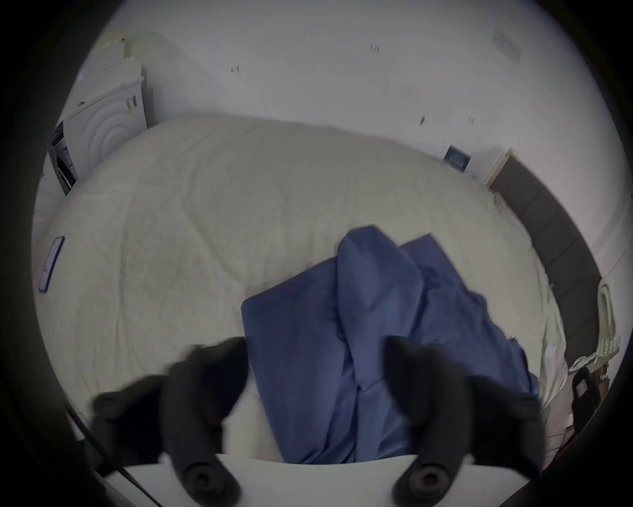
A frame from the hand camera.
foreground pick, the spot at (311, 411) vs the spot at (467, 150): spot at (311, 411)
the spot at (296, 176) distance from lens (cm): 39.0
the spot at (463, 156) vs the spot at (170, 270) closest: spot at (170, 270)
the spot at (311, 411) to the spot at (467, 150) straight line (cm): 130.3
